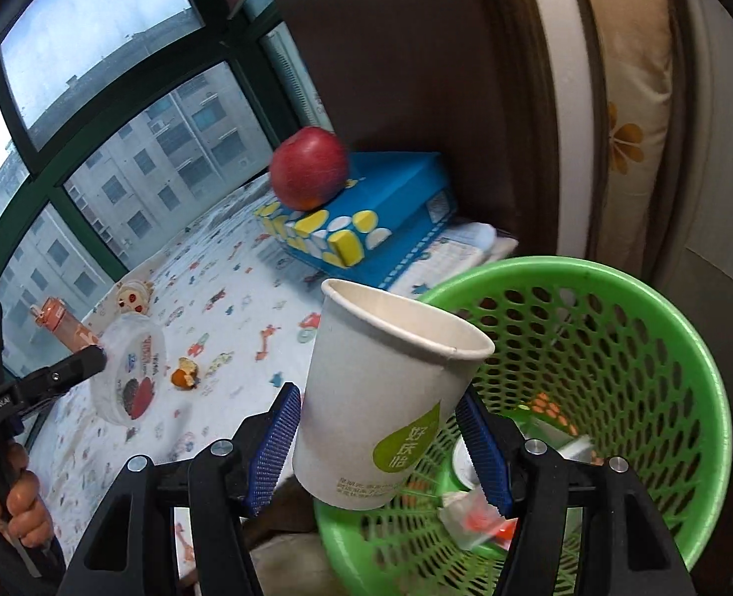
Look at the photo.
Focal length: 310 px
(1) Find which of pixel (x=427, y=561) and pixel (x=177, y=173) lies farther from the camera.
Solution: pixel (x=177, y=173)
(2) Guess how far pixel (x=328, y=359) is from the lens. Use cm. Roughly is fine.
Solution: 10 cm
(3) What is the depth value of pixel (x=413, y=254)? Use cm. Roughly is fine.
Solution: 32 cm
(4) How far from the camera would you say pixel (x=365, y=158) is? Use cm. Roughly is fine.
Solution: 36 cm
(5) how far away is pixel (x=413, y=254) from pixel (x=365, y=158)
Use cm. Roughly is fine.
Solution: 15 cm
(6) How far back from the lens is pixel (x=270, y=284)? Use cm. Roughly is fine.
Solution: 42 cm
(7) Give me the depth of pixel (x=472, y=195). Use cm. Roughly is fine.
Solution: 31 cm
